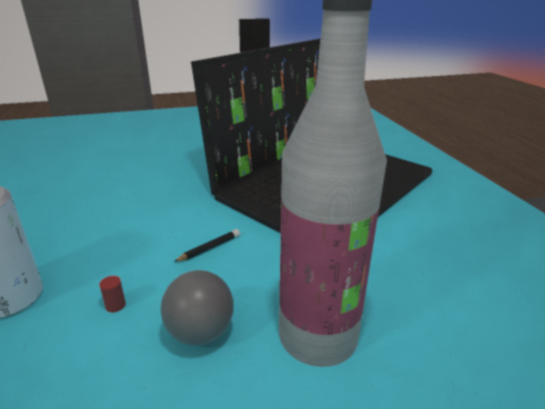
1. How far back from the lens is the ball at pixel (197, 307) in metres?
around 0.338m
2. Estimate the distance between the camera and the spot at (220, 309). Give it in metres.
around 0.347m
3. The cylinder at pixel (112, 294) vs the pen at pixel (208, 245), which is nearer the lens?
the cylinder
